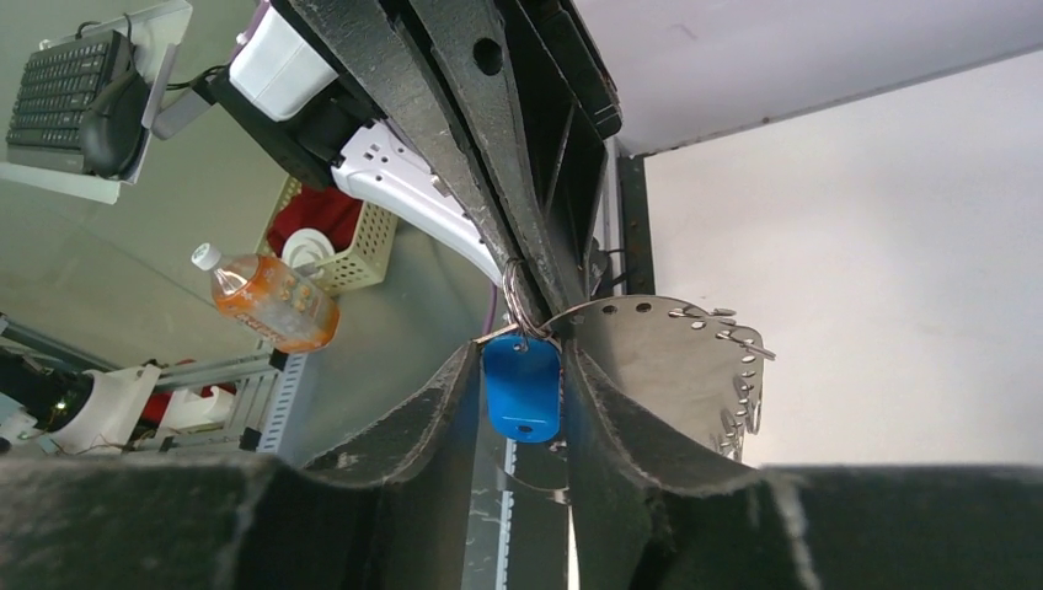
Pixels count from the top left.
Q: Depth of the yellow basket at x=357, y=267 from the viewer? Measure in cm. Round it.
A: 75
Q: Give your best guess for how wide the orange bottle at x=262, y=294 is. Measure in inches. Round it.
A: 4
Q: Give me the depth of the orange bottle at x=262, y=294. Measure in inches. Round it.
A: 26
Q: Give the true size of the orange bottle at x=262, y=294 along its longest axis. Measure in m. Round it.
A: 0.20
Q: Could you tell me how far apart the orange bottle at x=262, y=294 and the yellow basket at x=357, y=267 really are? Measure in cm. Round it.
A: 13
